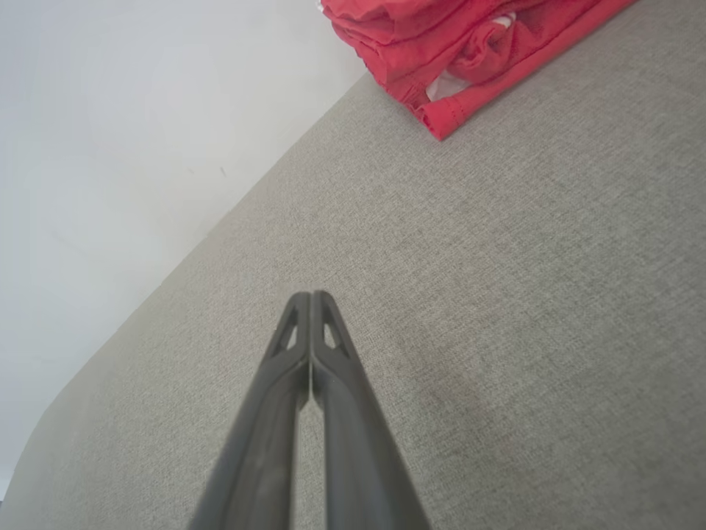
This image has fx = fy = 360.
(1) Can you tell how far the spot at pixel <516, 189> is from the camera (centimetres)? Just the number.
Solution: 18.0
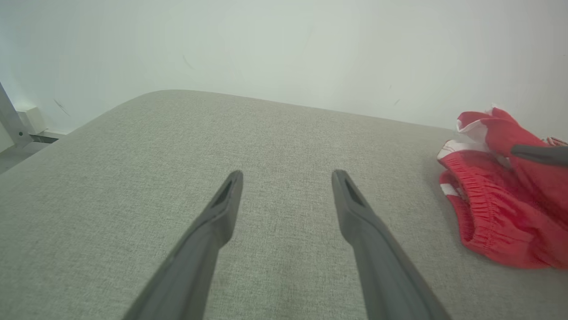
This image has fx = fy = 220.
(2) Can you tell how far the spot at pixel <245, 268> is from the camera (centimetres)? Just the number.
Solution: 17.4
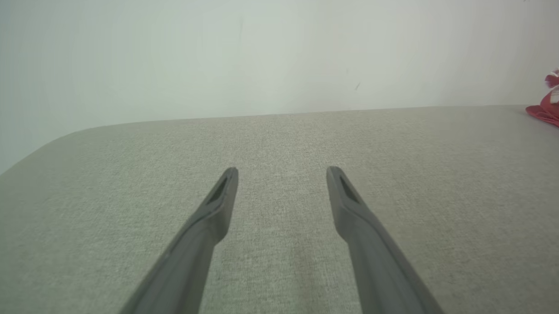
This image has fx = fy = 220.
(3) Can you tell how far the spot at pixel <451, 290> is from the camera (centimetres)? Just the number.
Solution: 13.5
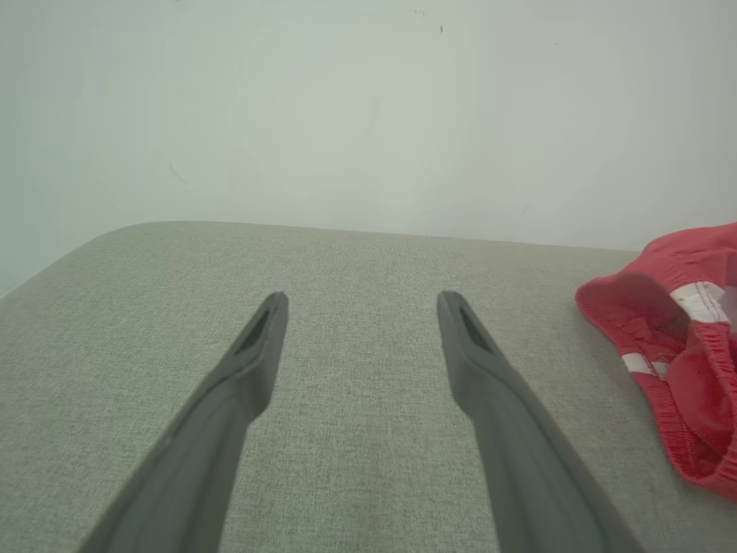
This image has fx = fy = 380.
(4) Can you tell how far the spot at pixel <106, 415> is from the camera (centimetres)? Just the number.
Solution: 21.0
